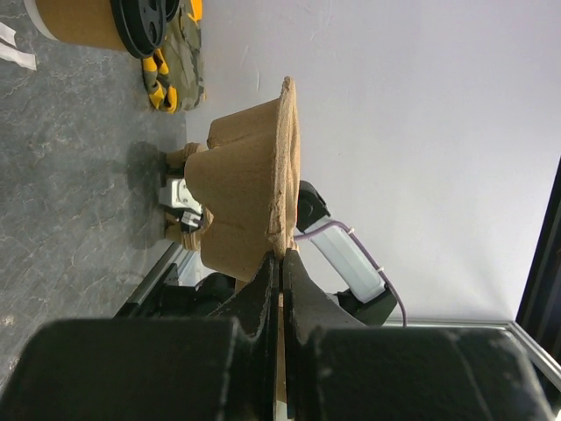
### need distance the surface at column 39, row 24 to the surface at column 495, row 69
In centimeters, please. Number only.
87.2

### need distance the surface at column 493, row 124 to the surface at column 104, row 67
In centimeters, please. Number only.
83.6

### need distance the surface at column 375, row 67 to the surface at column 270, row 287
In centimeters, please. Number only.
81.2

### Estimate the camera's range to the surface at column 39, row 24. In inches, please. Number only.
12.4

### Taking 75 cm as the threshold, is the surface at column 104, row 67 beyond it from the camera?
No

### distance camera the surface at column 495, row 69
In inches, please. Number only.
31.0

